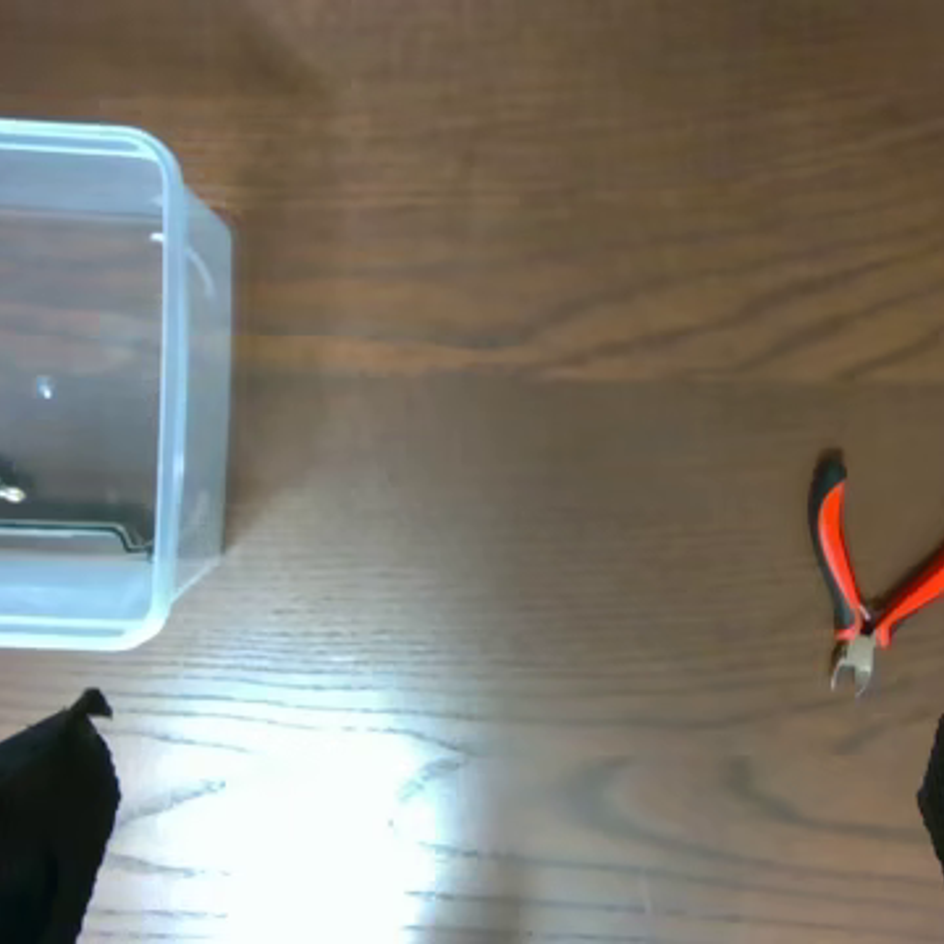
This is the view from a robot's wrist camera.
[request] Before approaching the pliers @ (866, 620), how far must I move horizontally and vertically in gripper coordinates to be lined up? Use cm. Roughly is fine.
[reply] 17 cm to the right, 16 cm down
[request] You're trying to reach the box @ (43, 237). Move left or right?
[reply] Left
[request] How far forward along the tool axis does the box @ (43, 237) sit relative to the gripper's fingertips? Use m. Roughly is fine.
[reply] 0.33 m
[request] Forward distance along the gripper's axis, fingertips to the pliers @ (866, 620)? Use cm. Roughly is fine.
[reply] 26 cm
